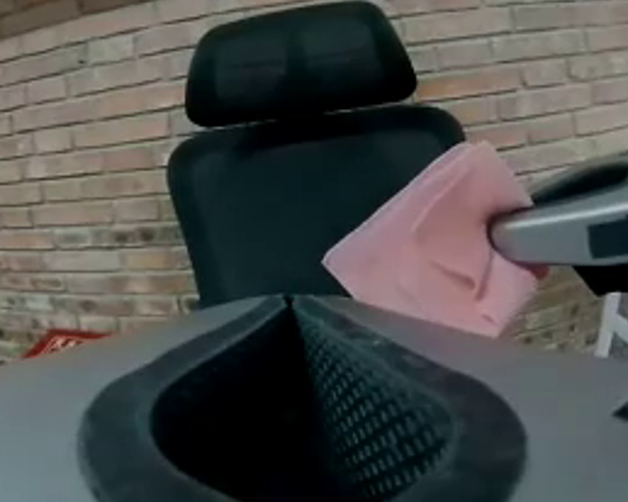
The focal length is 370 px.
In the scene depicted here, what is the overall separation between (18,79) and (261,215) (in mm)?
681

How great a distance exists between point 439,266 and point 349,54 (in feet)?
1.361

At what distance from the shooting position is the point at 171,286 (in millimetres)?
851

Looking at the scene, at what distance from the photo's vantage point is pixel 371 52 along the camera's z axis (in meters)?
0.487

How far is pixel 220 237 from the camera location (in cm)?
65.8

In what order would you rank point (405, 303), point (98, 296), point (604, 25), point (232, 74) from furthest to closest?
point (98, 296) > point (604, 25) > point (232, 74) > point (405, 303)

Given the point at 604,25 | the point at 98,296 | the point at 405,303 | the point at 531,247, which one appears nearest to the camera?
the point at 531,247

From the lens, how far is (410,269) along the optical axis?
0.209 m

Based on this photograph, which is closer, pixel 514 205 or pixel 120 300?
pixel 514 205

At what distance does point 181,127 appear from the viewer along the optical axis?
702 mm

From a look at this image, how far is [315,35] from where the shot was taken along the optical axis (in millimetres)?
495

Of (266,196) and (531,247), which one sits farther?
(266,196)

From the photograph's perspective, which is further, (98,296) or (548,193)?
(98,296)

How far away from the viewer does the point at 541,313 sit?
90.2 cm

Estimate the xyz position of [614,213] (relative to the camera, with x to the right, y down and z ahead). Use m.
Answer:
(0.145, -0.008, 0.156)

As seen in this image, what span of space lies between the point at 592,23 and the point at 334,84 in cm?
65.1

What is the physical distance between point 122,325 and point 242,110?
2.151ft

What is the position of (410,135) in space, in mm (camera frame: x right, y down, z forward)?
(169, -192, 606)

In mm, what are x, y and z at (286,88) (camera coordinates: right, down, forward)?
(-43, -250, 535)

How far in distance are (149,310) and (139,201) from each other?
10.94 inches

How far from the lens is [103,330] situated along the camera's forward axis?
911 millimetres

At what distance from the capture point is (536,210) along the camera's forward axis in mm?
187

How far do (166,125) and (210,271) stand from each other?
12.49 inches
